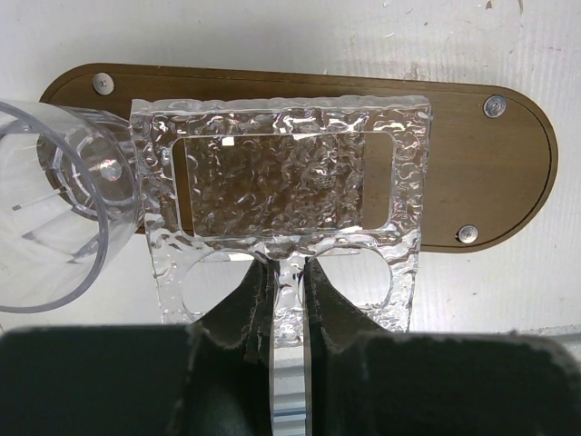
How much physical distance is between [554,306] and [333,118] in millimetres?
257

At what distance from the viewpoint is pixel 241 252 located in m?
0.14

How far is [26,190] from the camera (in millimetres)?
187

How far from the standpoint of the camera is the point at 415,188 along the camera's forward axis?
0.13 meters

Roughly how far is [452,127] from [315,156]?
0.11 meters

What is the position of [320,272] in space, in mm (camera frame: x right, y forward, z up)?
(10, 121, -17)

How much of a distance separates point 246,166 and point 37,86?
0.19 meters

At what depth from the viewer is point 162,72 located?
195mm

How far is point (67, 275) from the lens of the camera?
161 millimetres

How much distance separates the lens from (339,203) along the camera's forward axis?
131 millimetres

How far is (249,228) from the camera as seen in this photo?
133 millimetres

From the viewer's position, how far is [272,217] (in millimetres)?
132

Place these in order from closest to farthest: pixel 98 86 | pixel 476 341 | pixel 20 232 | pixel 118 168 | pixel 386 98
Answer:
pixel 476 341, pixel 386 98, pixel 118 168, pixel 20 232, pixel 98 86

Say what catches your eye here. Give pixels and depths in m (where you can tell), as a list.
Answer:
- tray (496, 172): 0.207 m
- glass (54, 227)
- clear holder (281, 181)

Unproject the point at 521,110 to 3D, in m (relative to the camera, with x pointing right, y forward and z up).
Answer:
(0.127, 0.194, 0.061)

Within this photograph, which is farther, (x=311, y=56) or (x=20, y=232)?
(x=311, y=56)

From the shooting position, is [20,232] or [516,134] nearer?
[20,232]

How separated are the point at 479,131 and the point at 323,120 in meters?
0.12
